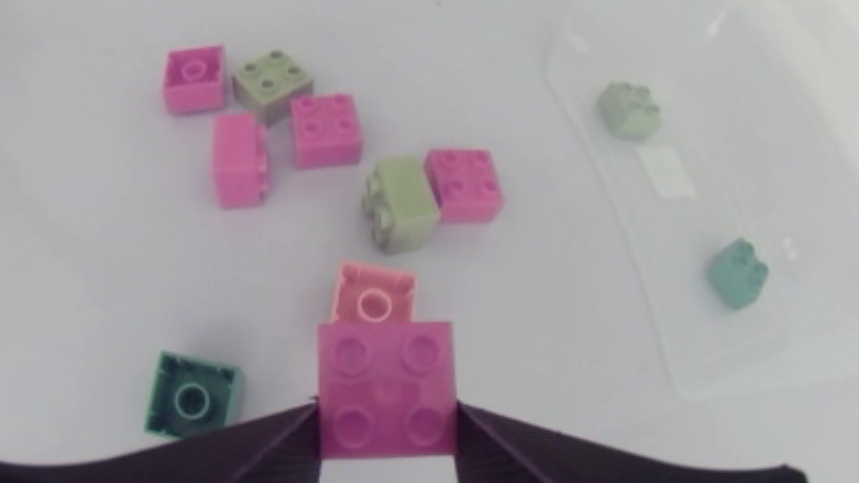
Q1. the red brick @ <386, 386>, width
Report lengths in centimetres. Roughly is fine. Leave out the unit.
A1. 3

Q2. How far off is the orange brick @ <371, 295> from the red brick @ <386, 386> in centimetres? Roughly is fine. Leave out the unit.
A2. 9

Q3. Let me know the depth of the red brick @ <386, 386>. Report lengths in centimetres. Roughly is fine. Leave out the unit.
A3. 10

